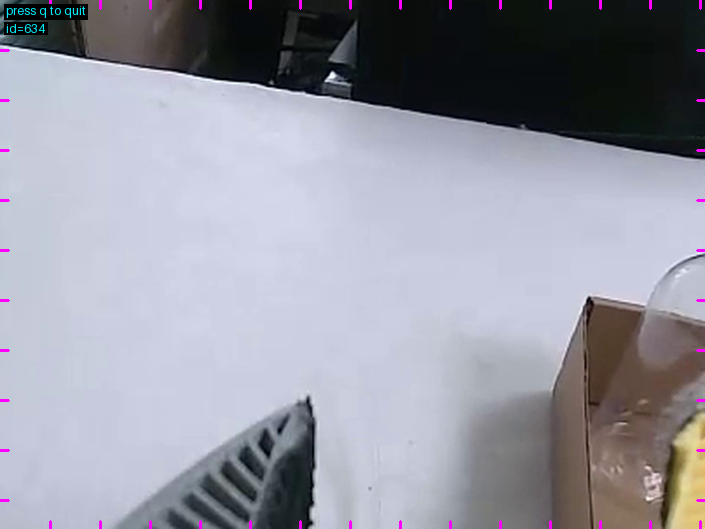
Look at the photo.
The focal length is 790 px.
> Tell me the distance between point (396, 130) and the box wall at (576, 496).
330mm
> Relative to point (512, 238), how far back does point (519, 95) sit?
243mm
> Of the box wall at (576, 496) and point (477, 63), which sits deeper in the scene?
point (477, 63)
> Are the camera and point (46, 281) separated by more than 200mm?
yes
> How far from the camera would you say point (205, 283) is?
423mm
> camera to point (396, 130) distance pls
558mm
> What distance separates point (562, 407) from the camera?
345mm
